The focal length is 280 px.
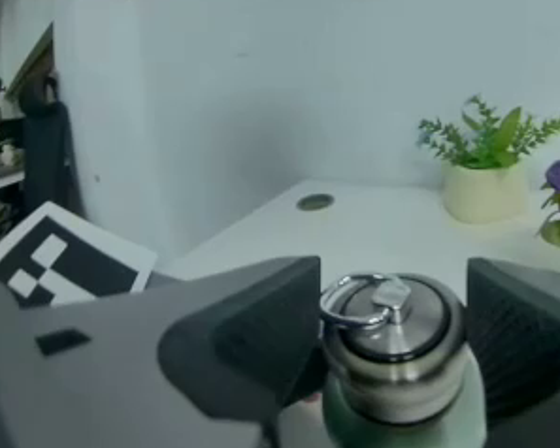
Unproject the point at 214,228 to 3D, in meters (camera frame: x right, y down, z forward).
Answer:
(-0.206, 0.018, 0.968)

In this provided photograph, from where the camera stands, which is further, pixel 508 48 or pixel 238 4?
pixel 238 4

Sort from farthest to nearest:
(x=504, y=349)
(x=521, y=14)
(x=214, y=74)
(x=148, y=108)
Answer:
(x=148, y=108) > (x=214, y=74) > (x=521, y=14) > (x=504, y=349)

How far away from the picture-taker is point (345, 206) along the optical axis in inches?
18.85

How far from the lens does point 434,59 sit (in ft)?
1.135

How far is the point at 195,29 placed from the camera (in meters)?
0.659

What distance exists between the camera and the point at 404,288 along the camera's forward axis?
97mm

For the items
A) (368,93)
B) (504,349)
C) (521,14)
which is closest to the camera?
(504,349)

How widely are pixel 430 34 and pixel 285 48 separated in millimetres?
301

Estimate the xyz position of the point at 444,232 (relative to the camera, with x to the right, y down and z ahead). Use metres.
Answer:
(0.209, 0.023, 0.342)

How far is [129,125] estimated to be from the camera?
38.60 inches

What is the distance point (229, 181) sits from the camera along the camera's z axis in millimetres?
810

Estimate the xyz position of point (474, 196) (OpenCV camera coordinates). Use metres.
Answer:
(0.249, -0.021, 0.319)

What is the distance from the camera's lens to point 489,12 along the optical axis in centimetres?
25.4

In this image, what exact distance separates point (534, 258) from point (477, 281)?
26.4cm

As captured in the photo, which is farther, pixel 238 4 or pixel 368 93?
pixel 238 4

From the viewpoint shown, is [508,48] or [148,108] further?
[148,108]

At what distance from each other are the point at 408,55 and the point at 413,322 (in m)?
0.440

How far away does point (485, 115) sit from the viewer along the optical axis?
0.293 metres

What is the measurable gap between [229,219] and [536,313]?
2.822 feet

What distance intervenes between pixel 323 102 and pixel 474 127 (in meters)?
0.299

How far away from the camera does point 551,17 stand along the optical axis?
0.200m

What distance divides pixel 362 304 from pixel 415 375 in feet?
0.114
